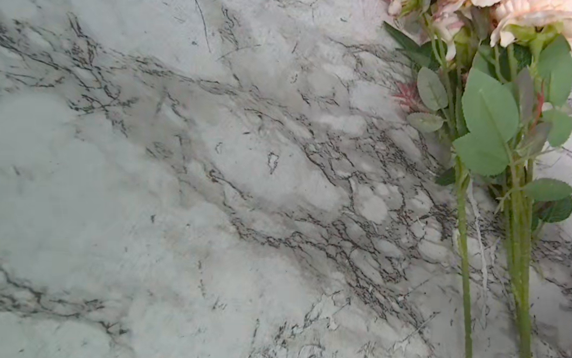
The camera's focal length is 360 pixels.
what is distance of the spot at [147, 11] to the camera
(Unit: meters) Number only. 0.302
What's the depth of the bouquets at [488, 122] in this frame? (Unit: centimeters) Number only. 22.4
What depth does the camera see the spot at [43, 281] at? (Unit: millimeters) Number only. 229
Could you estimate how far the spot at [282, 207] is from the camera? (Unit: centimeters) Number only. 26.0
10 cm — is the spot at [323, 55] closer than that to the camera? Nope
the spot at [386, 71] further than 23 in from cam Nope
